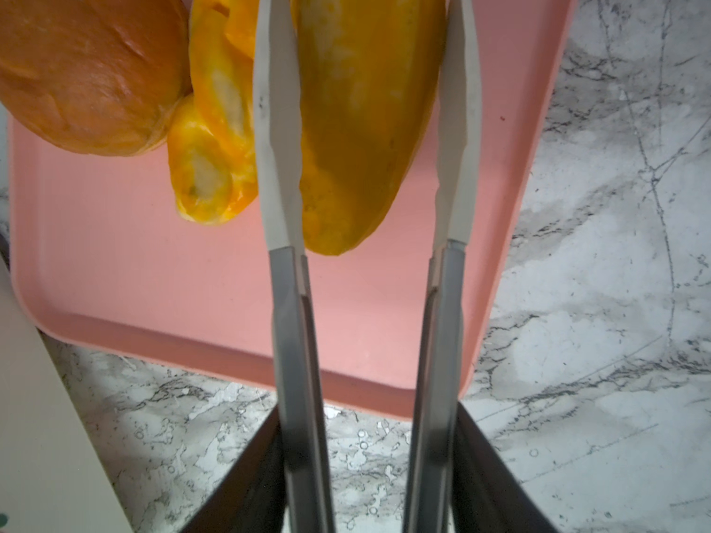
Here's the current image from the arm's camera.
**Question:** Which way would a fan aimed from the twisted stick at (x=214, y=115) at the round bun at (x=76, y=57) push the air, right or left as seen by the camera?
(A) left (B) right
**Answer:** A

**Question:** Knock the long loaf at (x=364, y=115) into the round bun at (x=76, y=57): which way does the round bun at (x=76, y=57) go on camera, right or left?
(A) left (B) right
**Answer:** A

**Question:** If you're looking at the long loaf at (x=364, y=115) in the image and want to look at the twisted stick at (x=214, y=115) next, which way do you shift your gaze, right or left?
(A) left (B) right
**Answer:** A

